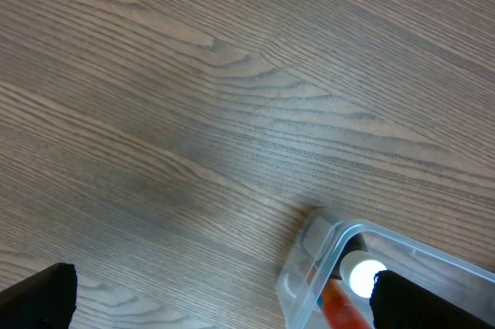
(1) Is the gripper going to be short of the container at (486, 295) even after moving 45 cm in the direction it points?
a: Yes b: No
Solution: b
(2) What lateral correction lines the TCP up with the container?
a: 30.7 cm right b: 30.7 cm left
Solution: a
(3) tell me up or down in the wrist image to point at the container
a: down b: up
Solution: a
